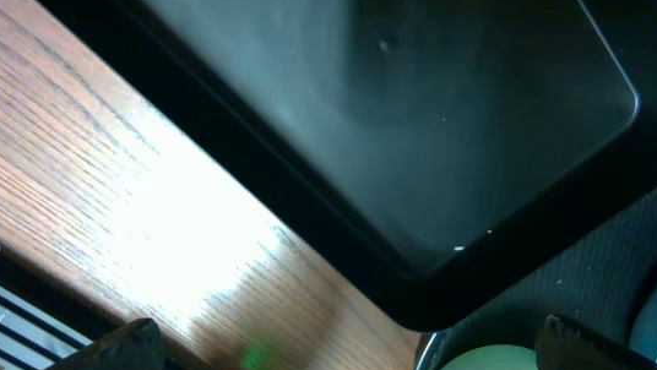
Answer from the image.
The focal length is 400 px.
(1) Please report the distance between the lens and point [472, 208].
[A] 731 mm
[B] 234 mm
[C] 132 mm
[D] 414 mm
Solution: B
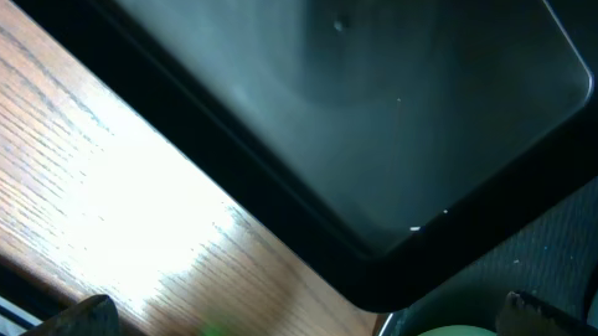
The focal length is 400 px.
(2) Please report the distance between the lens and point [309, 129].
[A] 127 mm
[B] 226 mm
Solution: B
